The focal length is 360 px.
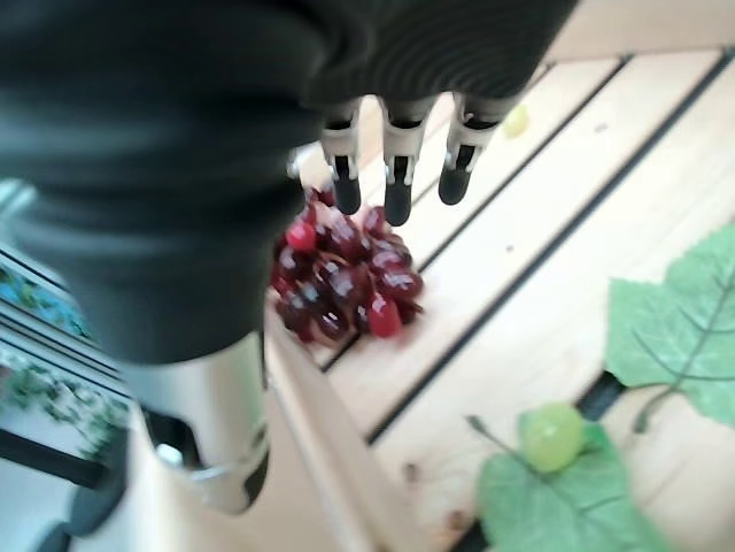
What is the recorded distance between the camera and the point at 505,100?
0.093 m

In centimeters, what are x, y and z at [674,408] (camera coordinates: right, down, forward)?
(14.7, 5.2, 16.3)

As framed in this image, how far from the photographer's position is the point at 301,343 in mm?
288

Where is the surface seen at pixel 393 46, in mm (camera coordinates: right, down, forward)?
(7, -41, 60)

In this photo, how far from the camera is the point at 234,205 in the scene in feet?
0.177

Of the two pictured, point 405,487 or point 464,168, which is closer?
point 464,168

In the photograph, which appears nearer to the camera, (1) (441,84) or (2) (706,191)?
(1) (441,84)

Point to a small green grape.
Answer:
(550,435)

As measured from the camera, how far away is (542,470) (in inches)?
6.85

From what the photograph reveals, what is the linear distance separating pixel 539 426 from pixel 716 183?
0.174 m

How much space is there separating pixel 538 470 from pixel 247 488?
0.493ft

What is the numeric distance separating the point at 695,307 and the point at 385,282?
0.542ft

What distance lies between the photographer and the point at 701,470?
0.485 ft

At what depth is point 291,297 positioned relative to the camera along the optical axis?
28.7 cm

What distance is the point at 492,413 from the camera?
203 millimetres

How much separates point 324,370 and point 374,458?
0.081 meters

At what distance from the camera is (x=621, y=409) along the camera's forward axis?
0.174 metres

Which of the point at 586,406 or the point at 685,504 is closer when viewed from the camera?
the point at 685,504
